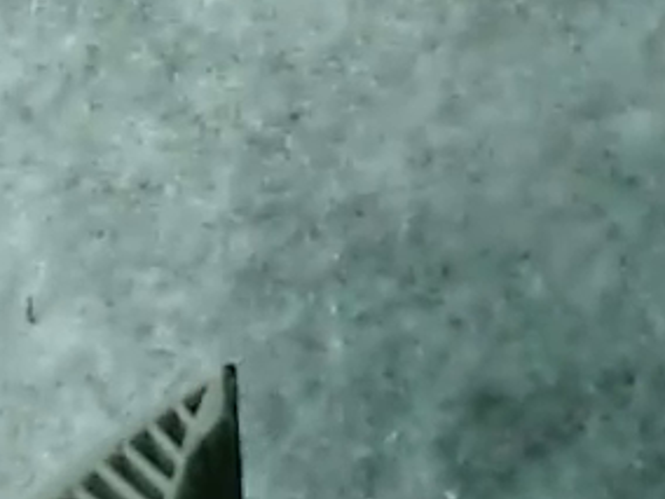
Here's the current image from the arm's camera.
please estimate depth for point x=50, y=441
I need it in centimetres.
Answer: 15.7cm
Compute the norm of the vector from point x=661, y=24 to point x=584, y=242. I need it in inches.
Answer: 1.2in
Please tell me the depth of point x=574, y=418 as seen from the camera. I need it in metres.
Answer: 0.135m
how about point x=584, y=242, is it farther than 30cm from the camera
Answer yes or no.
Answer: No
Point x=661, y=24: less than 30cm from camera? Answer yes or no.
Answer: Yes
